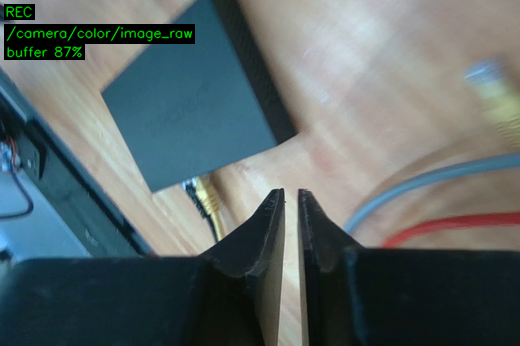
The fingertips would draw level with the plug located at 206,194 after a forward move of 8 centimetres.
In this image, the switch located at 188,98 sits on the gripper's left.
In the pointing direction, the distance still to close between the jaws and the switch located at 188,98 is 10 centimetres.
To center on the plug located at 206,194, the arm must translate left.
